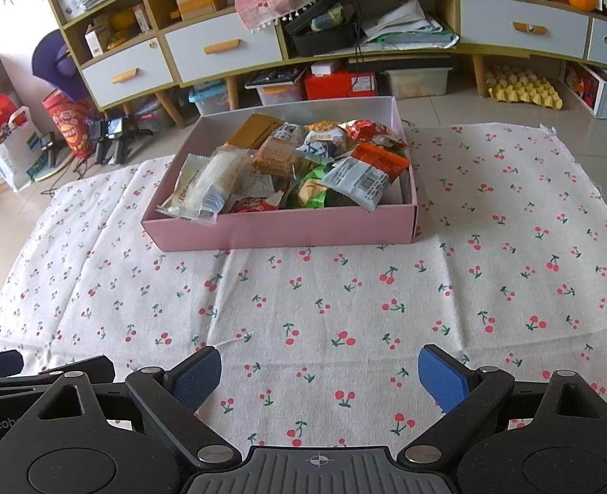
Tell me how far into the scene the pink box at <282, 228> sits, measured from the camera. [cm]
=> 30.4 cm
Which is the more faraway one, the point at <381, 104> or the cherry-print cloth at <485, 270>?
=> the point at <381, 104>
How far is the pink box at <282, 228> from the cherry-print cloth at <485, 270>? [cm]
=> 17.7 cm
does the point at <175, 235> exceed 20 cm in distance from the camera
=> yes
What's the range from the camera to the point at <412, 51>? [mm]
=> 919 mm
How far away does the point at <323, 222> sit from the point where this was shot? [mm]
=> 293 mm
